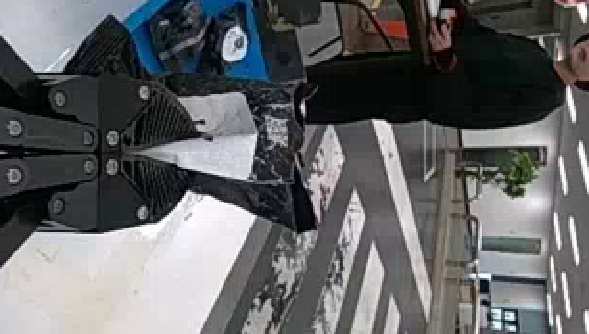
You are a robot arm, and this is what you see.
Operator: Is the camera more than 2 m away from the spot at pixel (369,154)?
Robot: yes
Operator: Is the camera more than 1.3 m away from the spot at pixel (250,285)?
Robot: yes
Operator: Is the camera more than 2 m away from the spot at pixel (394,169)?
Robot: yes
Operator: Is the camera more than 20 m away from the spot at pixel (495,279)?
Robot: no
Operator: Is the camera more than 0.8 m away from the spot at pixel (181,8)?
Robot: no
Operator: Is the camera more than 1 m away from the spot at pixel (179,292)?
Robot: no
